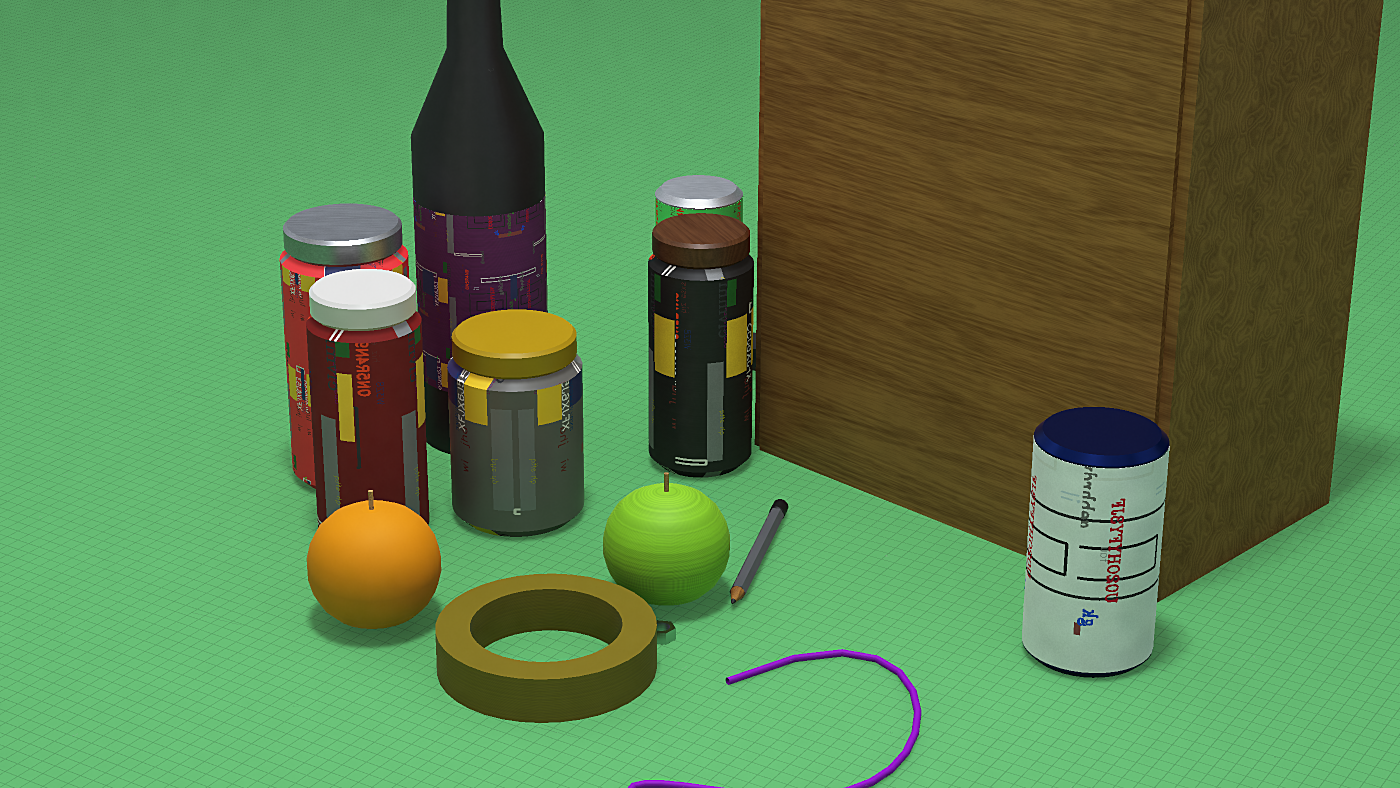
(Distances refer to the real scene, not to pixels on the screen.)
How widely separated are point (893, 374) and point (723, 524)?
15.7cm

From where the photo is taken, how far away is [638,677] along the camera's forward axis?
1314 millimetres

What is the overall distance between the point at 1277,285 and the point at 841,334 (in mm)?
246

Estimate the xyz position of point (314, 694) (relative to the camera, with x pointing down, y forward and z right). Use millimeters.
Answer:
(148, 1319, -189)

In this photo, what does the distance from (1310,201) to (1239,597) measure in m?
0.212

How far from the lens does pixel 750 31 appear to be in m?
2.407

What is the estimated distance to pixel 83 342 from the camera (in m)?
1.732

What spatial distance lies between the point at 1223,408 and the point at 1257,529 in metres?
0.098

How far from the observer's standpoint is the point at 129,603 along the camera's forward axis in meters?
1.405

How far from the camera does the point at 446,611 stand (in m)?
1.348

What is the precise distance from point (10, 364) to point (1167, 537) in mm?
748

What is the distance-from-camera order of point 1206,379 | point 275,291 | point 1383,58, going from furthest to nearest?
point 1383,58 > point 275,291 > point 1206,379

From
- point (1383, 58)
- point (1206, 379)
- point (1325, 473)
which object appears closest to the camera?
point (1206, 379)

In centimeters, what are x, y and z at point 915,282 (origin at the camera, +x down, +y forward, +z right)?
(-6.1, 145.8, 11.7)

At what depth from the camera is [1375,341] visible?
174.3 cm

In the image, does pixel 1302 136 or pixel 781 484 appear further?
pixel 781 484

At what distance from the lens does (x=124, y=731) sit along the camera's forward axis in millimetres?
1286

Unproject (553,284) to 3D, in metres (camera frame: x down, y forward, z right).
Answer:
(-0.075, 1.830, -0.100)

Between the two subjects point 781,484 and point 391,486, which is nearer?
point 391,486

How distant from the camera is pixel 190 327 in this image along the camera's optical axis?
1756mm

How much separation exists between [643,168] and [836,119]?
604mm

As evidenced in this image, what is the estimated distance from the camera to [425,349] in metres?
1.564

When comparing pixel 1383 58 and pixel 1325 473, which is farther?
pixel 1383 58
